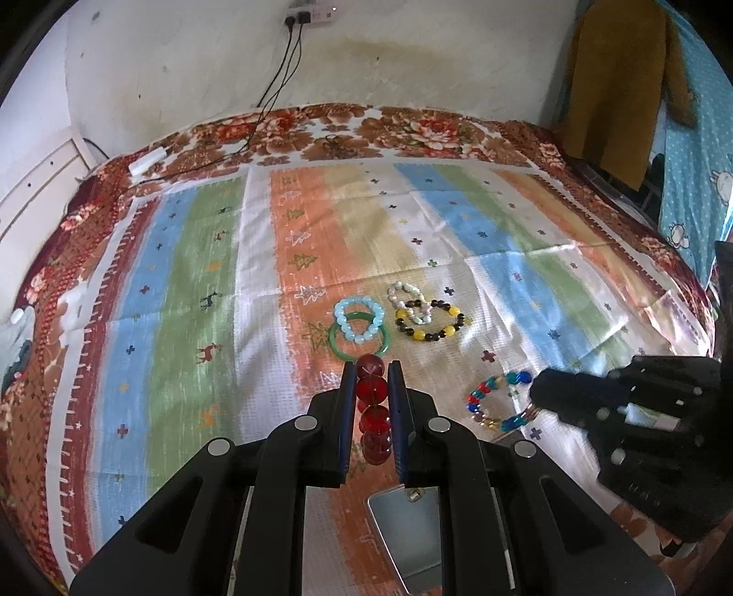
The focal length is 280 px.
**Question:** What distance is the spot at (179, 128) from the camera at? [inches]
**Answer:** About 27.2 inches from the camera.

**Question:** What distance is the spot at (398, 154) from the camera at? [inches]
**Answer:** About 28.8 inches from the camera.

**Question:** What distance is the spot at (314, 138) from the camera at? [inches]
**Answer:** About 29.1 inches from the camera.

**Question:** What distance is the spot at (566, 419) from the camera at? [inches]
**Answer:** About 4.4 inches from the camera.

**Question:** What distance is the spot at (204, 92) from the camera at? [inches]
**Answer:** About 24.8 inches from the camera.

**Question:** What distance is the spot at (196, 282) from the camera at? [inches]
**Answer:** About 14.3 inches from the camera.

**Question:** Tell me the distance from the viewpoint to the spot at (385, 357). [inches]
**Answer:** The spot at (385, 357) sits about 12.6 inches away.

